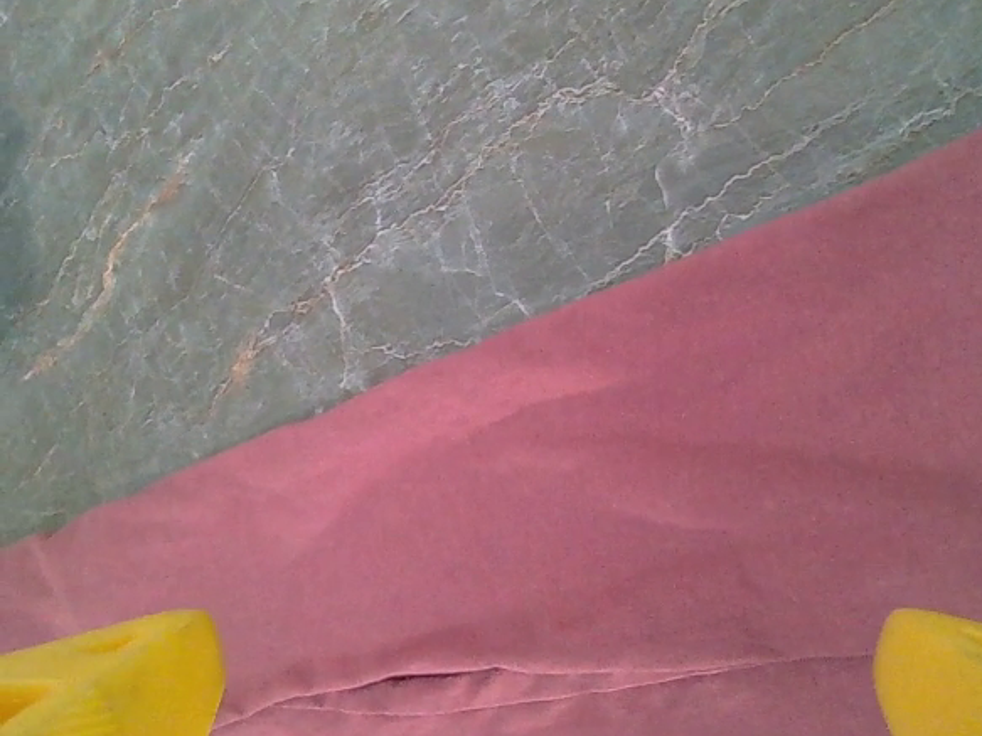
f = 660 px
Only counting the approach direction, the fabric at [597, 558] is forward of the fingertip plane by 3.8 inches.
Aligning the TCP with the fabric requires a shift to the right.
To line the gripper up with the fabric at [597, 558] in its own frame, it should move 0.6 inches to the right and 2.6 inches down.
